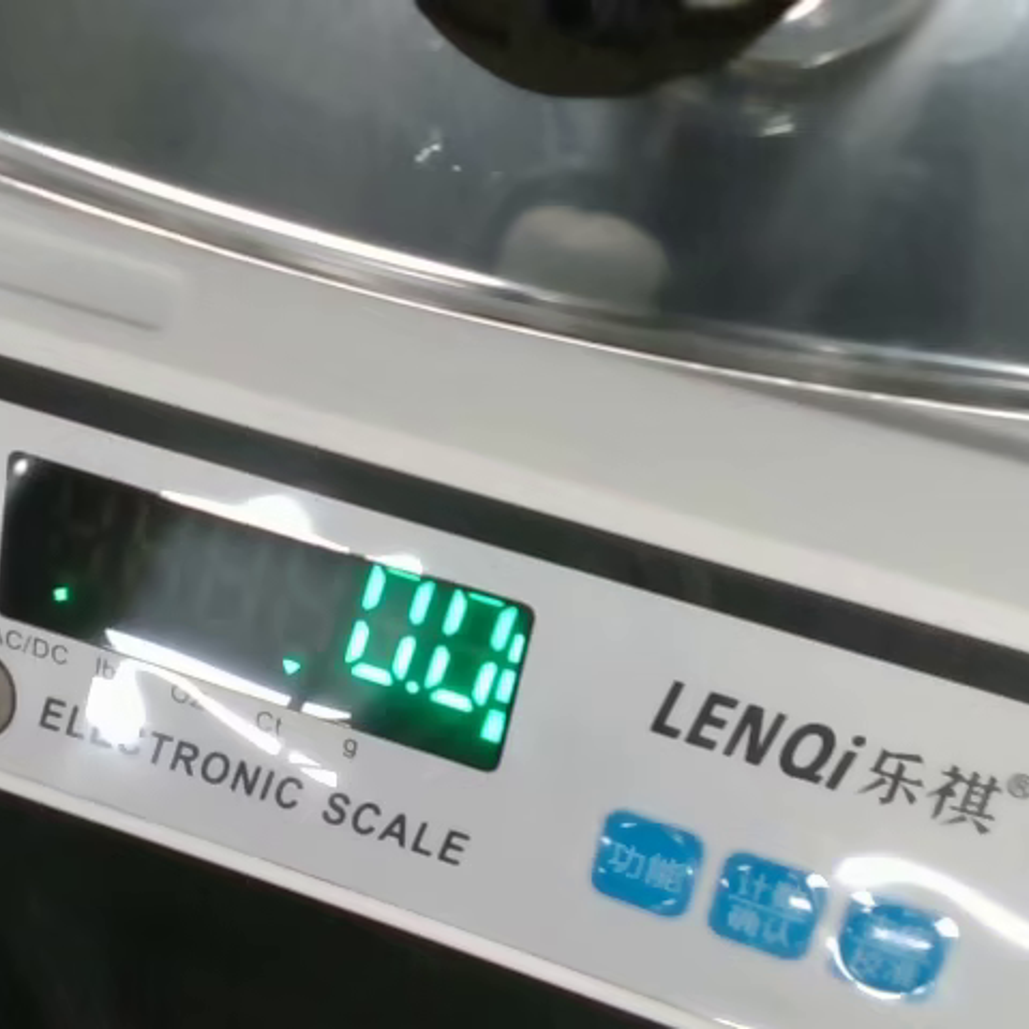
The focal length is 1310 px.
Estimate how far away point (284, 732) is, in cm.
18.4
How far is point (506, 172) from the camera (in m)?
0.165
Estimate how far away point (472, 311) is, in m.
0.168
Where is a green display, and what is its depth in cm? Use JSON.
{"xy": [404, 654], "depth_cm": 17.7}
